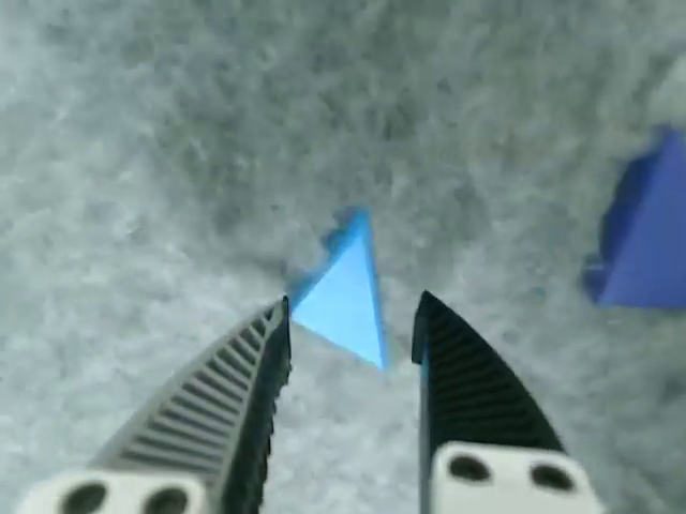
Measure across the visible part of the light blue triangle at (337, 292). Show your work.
Actual span: about 2.4 cm
Edges: (290, 299), (379, 286)
Span in pixels = sqrt((379 - 290)^2 + (299 - 286)^2) = 90 px
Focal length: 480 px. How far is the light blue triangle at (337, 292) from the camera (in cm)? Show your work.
Distance = focal length * actual span / span in pixels = 480 * 2.4 / 90 = 12.8 cm
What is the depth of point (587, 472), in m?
0.17
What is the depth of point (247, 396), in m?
0.09
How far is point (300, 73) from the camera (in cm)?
10.3
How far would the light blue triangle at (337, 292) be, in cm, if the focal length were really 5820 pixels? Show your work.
Distance = focal length * actual span / span in pixels = 5820 * 2.4 / 90 = 155.2 cm
